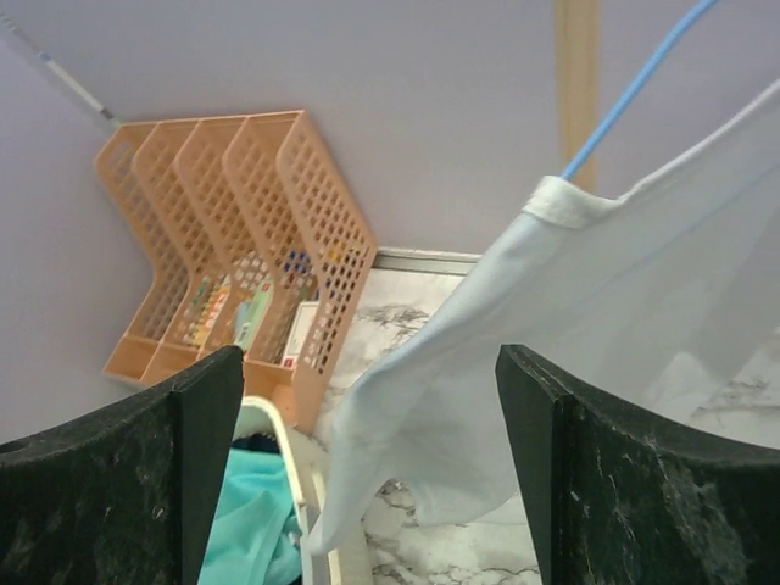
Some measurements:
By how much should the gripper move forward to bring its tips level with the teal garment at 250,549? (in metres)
0.017 metres
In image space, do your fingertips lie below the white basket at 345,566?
no
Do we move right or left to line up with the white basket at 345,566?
left
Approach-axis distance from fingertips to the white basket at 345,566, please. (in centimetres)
0.8 centimetres
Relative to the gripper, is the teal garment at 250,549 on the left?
yes
